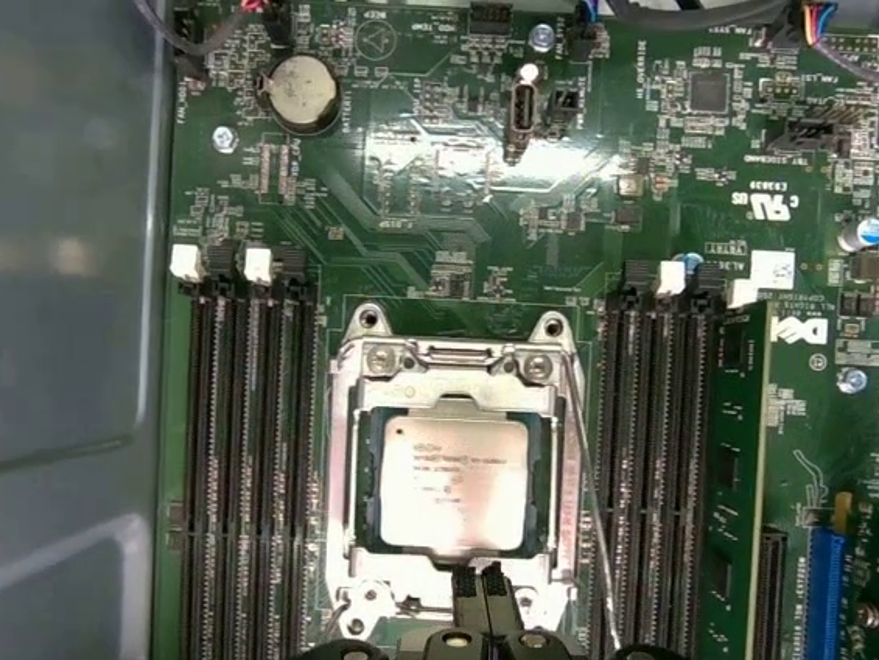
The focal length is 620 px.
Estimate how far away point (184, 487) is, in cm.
18.9
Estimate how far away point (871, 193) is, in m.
0.19
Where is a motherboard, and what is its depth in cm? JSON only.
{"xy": [567, 296], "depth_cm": 19.0}
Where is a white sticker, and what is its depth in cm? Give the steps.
Location: (773, 268)
Endpoints: (752, 269), (794, 269)
Size in the image = 794 - 752 = 42 px
Physical size ~ 1.3 cm
Distance = focal length * physical size / size in the image = 620 * 1.3 / 42 = 19.2 cm
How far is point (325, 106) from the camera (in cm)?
18.2
